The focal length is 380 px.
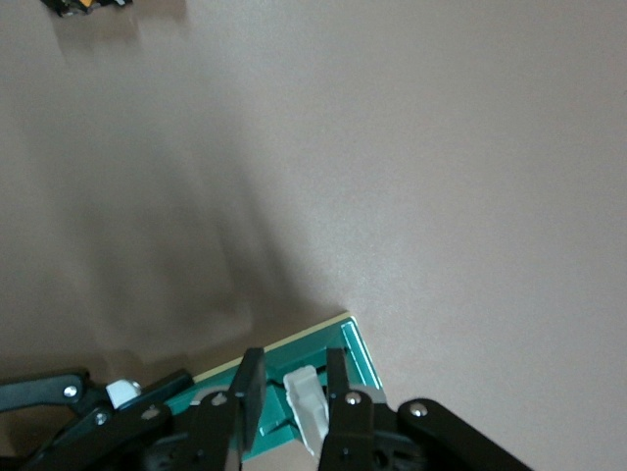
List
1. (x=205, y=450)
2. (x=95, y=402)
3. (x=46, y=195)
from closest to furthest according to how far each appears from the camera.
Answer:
(x=205, y=450)
(x=95, y=402)
(x=46, y=195)

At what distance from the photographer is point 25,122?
21.5 centimetres

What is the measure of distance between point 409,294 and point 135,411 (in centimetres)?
16.5

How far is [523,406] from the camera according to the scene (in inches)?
9.24

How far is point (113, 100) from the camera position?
0.720ft

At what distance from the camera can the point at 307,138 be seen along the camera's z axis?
0.747 feet

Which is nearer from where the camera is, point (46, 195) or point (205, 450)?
point (205, 450)

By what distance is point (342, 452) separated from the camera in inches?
3.40

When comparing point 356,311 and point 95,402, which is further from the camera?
point 356,311

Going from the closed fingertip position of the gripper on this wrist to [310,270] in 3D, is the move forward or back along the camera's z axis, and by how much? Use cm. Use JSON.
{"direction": "forward", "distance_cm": 6.2}

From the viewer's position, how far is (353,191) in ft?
0.75

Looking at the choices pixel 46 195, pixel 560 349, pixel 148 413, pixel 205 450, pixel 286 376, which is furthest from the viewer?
pixel 560 349

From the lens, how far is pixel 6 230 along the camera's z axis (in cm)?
21.4

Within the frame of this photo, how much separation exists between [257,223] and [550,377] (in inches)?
8.12

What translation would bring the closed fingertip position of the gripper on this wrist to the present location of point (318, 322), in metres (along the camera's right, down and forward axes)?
(0.012, -0.009, 0.062)

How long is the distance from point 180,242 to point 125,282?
0.126ft

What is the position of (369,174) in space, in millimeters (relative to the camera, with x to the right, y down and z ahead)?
(33, -38, 230)

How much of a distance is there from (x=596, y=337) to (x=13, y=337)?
351 mm

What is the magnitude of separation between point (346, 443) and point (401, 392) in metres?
0.15

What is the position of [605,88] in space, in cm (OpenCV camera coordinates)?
(18.7, -9.6, 24.2)

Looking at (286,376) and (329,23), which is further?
(329,23)

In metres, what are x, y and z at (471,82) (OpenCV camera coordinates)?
(0.098, -0.096, 0.236)

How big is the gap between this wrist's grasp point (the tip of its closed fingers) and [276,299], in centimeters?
6.6

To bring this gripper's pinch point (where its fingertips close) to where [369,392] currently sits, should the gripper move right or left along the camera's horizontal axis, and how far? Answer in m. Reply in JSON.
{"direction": "right", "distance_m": 0.031}

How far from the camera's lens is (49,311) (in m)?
0.21

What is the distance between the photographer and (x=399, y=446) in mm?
105

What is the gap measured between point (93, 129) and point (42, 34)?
0.06 m
